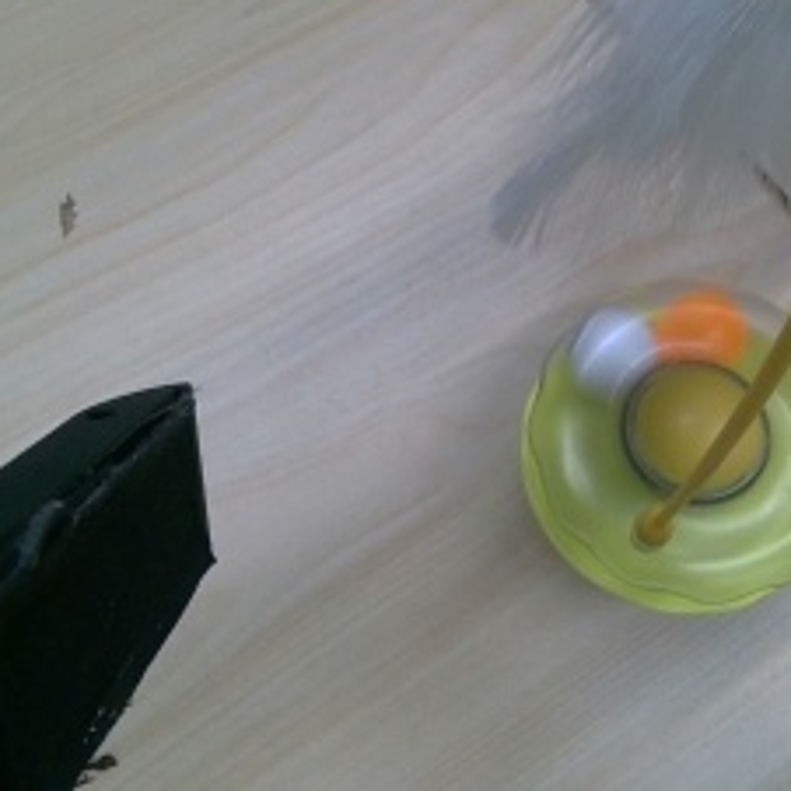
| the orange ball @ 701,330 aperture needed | 26 millimeters |
